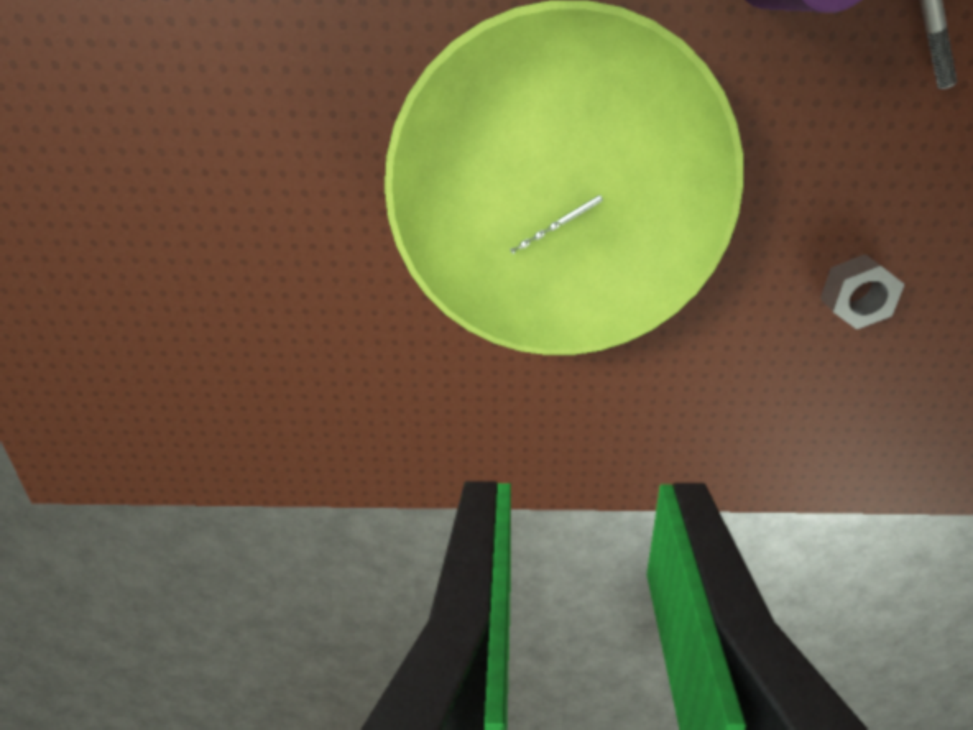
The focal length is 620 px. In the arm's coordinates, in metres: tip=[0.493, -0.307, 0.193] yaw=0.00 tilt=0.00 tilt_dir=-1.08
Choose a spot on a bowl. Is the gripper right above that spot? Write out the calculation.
Bowl: pixel (549, 152)
Going straight down, the gripper lands at: (540, 152)
Offset right in the picture ~ 0.004 m
Offset up in the picture ~ 0.000 m
Picture right, in the arm's axes = (cos(yaw), sin(yaw)) = (cos(0.00), sin(0.00)) = (1.000, 0.000)
Picture up, in the arm's axes = (-sin(yaw), cos(yaw)) = (0.000, 1.000)
Move = offset right * picture right + offset up * picture up = 0.004 * (1.000, 0.000) + 0.000 * (0.000, 1.000) = (0.004, 0.000) m
Goal = tip + move = (0.493, -0.307) + (0.004, 0.000) = (0.497, -0.307) m
Distance to move = sqrt(0.004**2 + 0.000**2) = 0.004 m
Lined up (within 0.02 m)? 0.004 < 0.02, so yes
